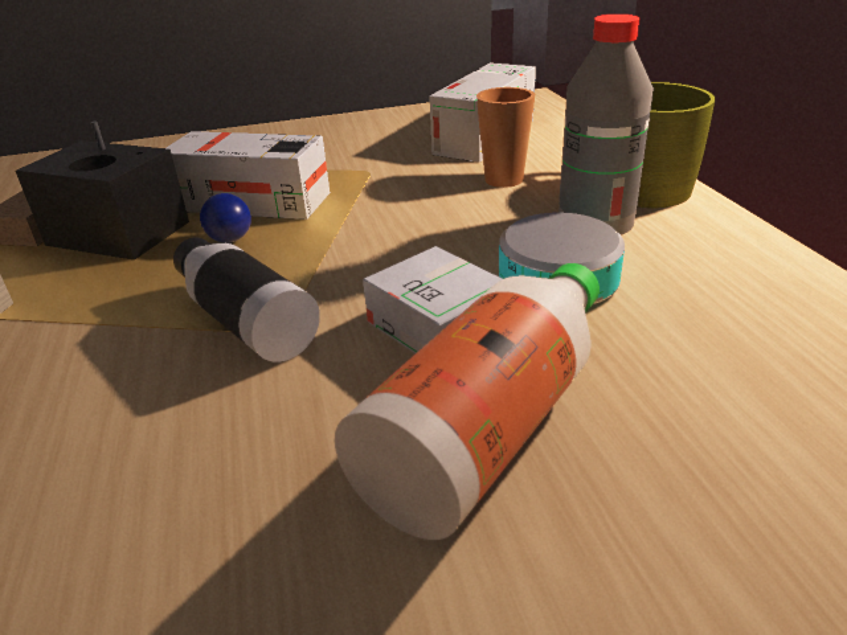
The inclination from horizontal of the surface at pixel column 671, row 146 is 89 deg.
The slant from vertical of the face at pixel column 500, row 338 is 73 deg.
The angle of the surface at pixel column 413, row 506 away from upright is 0 deg.
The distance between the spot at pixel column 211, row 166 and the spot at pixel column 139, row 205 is 7.3 centimetres.
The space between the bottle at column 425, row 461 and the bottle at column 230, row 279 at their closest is 9.4 centimetres.
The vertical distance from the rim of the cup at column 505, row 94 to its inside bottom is 7.5 centimetres.
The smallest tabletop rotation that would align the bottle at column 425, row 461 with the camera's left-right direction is 55 deg.
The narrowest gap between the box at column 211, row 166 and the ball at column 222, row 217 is 2.5 centimetres.
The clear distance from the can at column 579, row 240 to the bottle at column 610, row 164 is 3.0 centimetres.
